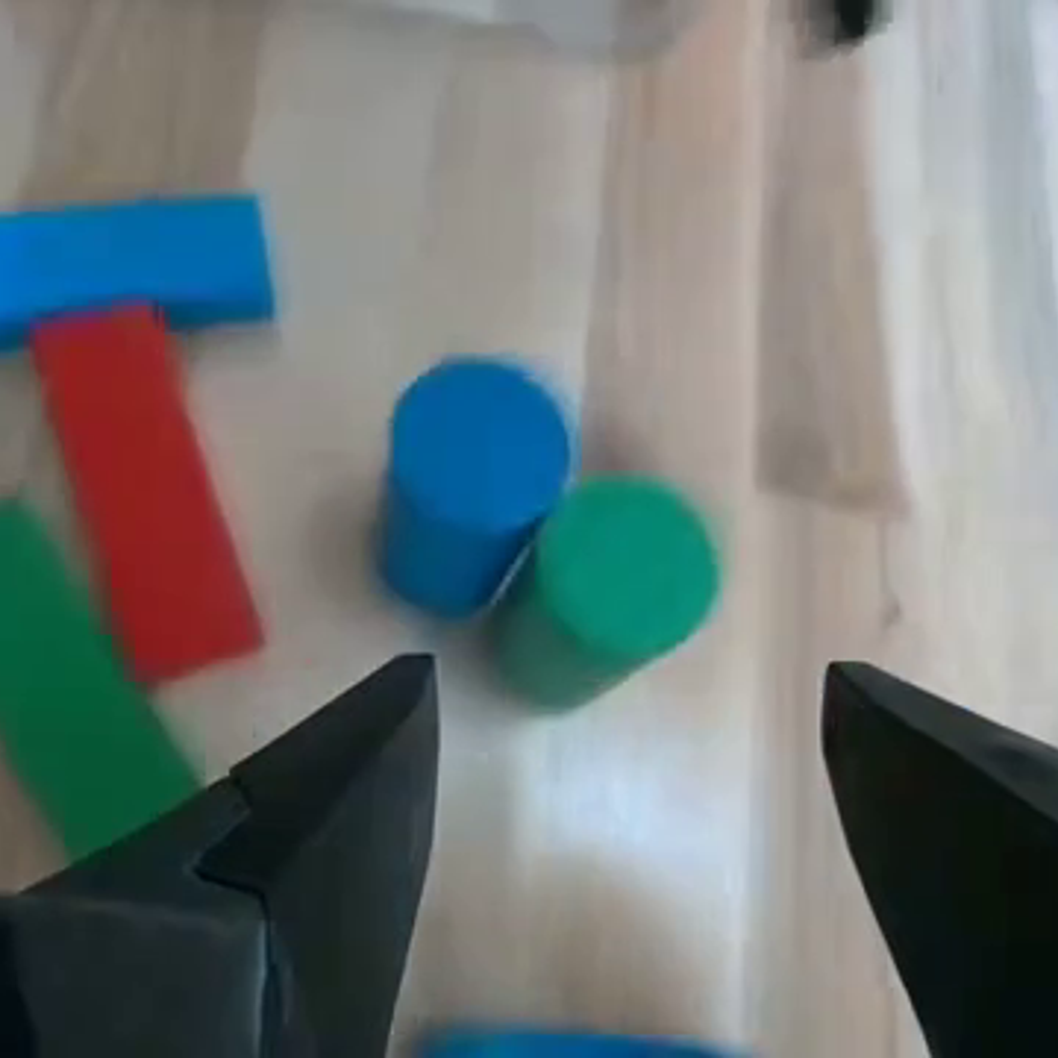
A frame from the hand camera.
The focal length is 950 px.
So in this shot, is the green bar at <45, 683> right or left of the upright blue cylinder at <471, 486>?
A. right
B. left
B
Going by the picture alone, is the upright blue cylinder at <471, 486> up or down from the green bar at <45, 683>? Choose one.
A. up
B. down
A
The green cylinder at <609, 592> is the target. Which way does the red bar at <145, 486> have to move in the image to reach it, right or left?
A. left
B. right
B
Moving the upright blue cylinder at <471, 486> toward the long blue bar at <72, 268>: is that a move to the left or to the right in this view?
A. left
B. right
A
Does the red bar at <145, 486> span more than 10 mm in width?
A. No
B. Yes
B
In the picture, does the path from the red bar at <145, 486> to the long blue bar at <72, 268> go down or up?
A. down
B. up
B
